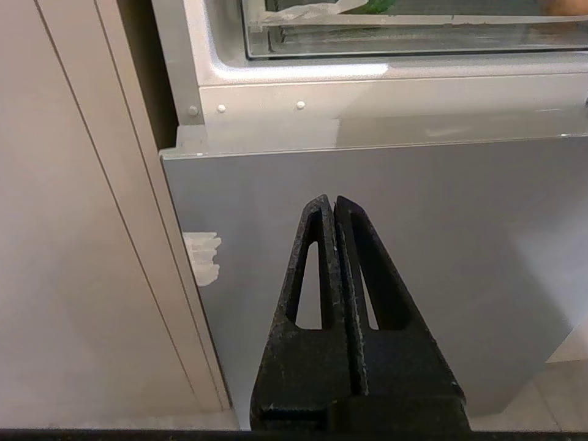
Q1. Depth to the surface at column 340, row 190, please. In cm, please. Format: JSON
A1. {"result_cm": 36.6}

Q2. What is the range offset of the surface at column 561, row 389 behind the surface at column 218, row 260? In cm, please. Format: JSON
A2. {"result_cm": 47.3}

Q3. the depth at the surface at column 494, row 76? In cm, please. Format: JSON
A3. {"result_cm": 37.7}

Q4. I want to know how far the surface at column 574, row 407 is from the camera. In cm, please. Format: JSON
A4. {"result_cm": 86.2}

